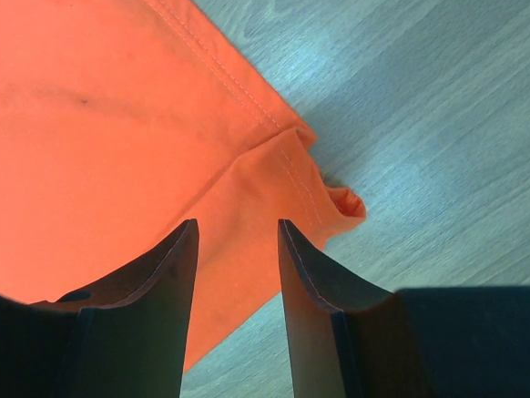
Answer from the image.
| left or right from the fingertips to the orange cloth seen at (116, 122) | Left |
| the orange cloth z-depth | 0.223 m |
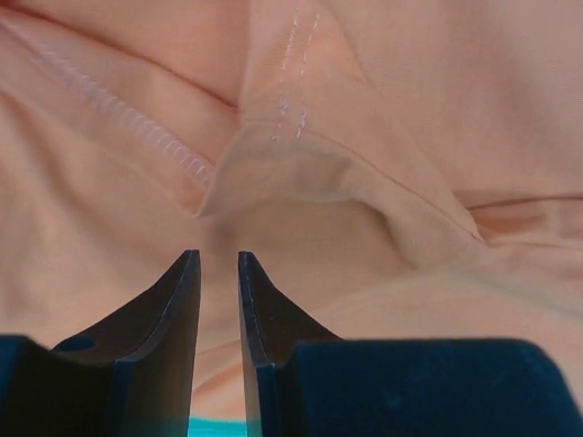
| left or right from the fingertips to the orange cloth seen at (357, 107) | Right |
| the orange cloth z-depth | 0.131 m |
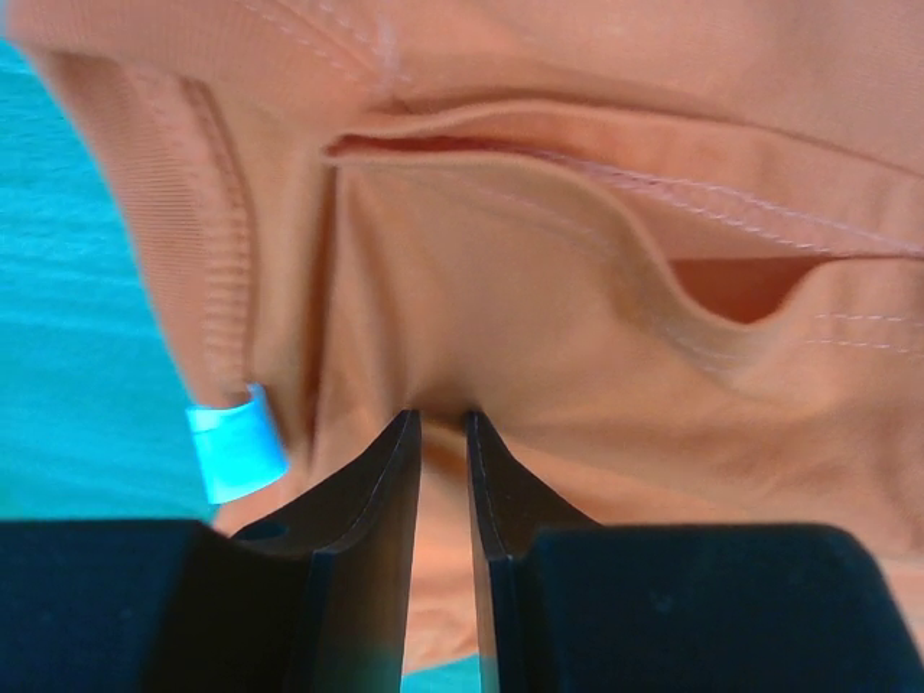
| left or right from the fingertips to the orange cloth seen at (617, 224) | Right |
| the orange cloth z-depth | 0.115 m |
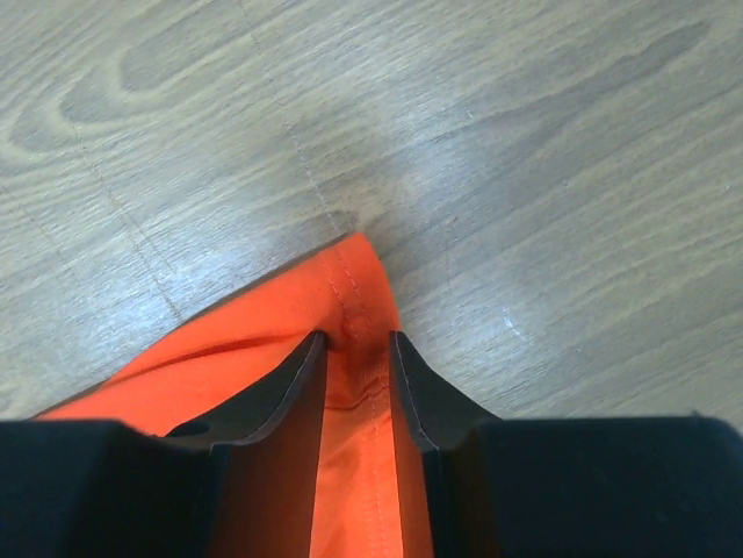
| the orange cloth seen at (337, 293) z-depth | 0.167 m |
